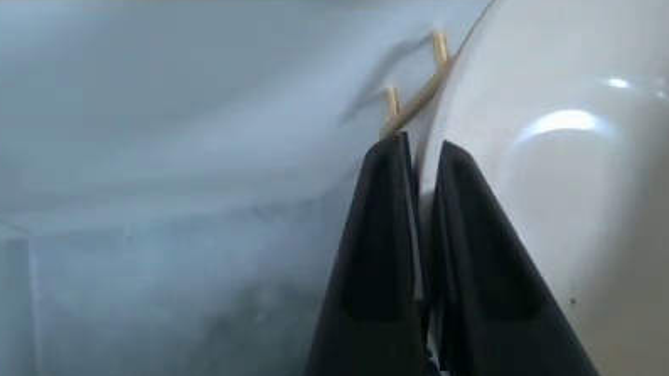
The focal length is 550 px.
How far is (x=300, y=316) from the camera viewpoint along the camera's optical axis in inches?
36.06

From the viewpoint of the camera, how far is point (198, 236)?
2.895 feet

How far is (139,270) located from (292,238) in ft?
0.782

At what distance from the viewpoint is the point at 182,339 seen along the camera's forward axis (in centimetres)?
87.1

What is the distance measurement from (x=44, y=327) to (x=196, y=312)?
0.212m

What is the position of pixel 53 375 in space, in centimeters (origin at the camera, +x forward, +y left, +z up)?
(83.6, 40.8, -27.3)

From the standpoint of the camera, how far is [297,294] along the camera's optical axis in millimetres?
918

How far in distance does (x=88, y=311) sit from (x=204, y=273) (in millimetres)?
172

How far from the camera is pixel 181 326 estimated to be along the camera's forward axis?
87.3 centimetres

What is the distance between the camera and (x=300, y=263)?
0.921 meters

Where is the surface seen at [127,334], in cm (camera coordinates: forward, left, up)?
(85.7, 31.0, -22.1)

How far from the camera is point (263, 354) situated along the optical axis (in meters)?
0.896

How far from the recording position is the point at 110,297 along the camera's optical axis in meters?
0.853

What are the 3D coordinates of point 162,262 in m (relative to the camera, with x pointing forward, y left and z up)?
(0.869, 0.261, -0.114)

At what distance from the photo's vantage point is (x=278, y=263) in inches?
35.91
